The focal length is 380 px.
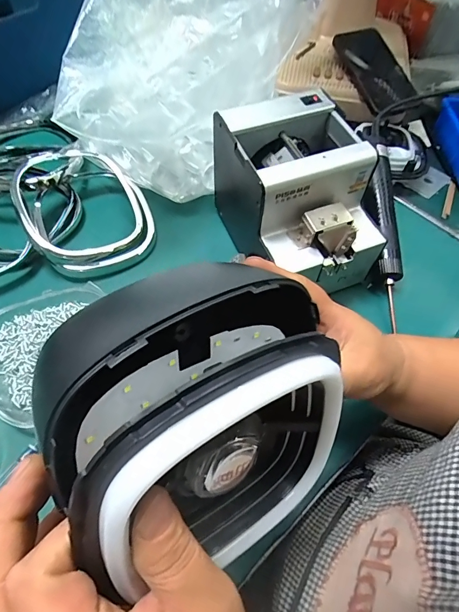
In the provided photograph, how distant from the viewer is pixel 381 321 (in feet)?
1.500

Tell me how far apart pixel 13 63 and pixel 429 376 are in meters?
0.692

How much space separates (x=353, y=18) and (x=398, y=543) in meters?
0.736

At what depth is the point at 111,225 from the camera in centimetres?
50.0

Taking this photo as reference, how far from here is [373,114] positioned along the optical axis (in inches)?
22.40

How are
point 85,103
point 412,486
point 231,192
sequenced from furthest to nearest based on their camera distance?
point 231,192, point 85,103, point 412,486

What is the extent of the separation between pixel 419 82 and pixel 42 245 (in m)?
0.657

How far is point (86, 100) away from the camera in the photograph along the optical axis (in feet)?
1.204

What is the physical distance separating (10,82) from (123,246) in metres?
0.364

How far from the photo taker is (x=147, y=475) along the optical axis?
12.9cm

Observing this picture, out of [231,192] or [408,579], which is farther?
[231,192]

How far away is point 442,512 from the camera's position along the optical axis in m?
0.215

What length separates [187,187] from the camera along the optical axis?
491mm

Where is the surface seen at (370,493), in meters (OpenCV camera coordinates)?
(0.120, 0.159, 0.321)

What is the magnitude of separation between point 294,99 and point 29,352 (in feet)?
1.278

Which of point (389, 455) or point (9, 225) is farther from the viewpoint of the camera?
point (9, 225)

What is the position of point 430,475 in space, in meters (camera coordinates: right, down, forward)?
(0.129, 0.109, 0.243)

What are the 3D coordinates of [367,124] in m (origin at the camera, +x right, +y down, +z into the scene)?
(0.207, -0.273, 0.570)

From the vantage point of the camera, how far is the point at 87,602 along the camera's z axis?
0.133m

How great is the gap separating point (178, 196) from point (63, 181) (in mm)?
161

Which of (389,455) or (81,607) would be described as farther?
(389,455)

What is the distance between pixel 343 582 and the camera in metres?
0.249

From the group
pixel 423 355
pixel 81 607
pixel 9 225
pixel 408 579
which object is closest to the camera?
pixel 81 607
